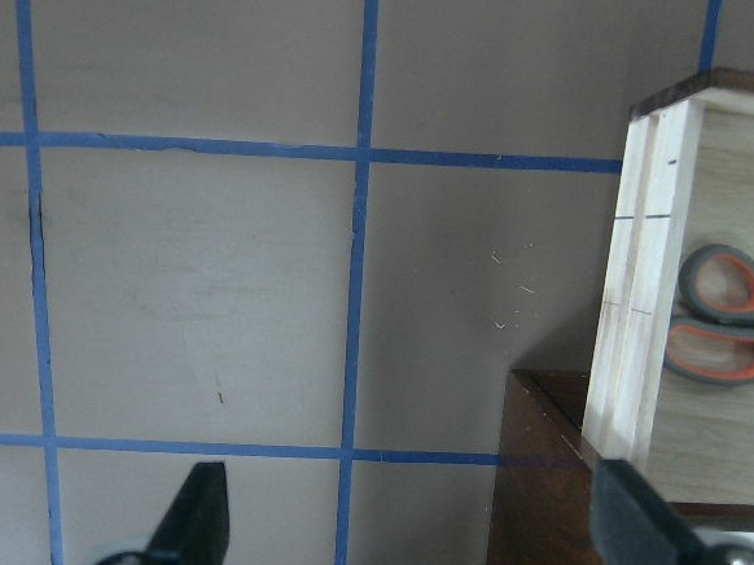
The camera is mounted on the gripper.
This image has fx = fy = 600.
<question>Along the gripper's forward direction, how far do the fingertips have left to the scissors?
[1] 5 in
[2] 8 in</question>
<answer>[2] 8 in</answer>
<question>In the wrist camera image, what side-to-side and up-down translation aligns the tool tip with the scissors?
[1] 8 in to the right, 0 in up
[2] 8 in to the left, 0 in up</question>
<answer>[1] 8 in to the right, 0 in up</answer>
